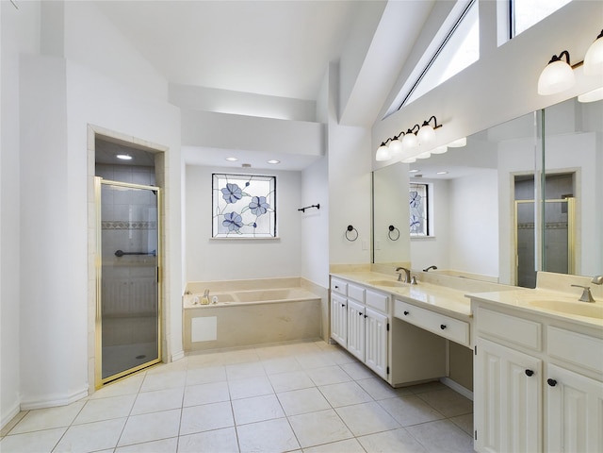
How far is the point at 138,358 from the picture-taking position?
3.05 m

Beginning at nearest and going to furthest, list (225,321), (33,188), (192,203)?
(33,188)
(225,321)
(192,203)

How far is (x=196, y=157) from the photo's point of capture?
3758 mm

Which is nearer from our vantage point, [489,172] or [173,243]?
[489,172]

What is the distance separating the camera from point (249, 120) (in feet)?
11.4

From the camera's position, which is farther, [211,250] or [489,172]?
[211,250]

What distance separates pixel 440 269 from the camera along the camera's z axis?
9.03 ft

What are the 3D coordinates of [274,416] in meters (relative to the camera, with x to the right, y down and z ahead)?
(-0.19, 1.35, 2.23)

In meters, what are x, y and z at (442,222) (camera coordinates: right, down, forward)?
(1.25, -0.04, 2.80)

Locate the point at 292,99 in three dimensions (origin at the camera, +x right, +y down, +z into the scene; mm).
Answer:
(-112, -1592, 3953)

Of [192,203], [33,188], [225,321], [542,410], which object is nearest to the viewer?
[542,410]

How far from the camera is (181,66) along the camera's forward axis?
11.2ft

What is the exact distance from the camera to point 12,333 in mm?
2230

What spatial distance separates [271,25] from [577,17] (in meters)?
2.45

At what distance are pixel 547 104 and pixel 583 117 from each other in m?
0.21

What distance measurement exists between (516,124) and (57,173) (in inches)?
128

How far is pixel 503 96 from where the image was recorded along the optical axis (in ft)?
6.91

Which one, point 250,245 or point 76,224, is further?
point 250,245

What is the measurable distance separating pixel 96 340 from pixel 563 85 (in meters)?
3.62

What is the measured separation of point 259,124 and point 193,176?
1.33m

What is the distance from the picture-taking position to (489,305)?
161 centimetres

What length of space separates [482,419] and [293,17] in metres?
3.52

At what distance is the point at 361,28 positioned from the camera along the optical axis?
296cm
